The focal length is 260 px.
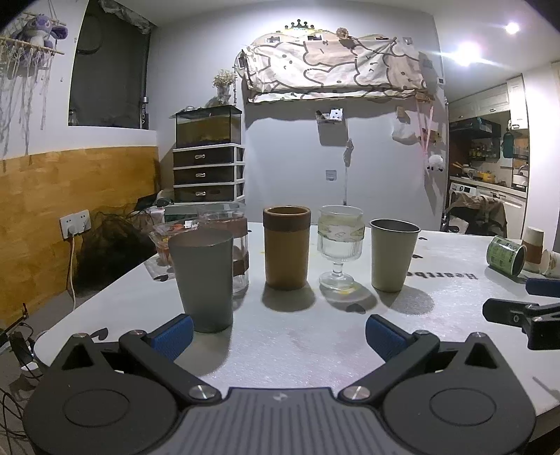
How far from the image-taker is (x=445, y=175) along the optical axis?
1173 millimetres

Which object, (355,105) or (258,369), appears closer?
(258,369)

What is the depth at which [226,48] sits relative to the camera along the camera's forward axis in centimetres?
112.2

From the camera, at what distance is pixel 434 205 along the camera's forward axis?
1.241 meters

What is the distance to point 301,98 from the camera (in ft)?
3.742

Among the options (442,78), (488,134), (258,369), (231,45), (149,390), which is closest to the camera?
(149,390)

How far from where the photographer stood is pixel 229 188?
1.187m

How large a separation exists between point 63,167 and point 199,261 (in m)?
0.967

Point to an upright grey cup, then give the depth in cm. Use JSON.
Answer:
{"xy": [204, 280], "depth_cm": 27.0}

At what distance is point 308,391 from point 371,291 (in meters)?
0.358

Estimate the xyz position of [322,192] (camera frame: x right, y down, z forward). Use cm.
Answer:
(22.3, -32.8, 133.6)

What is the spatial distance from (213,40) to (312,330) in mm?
1627

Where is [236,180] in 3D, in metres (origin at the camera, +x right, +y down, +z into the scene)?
(-0.207, -0.360, 1.219)

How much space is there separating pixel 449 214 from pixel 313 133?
0.887 metres

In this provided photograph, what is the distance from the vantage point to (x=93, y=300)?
1.145ft

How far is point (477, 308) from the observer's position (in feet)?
1.043

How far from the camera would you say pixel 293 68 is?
1.094 m

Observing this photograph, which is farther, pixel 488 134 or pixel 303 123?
pixel 488 134
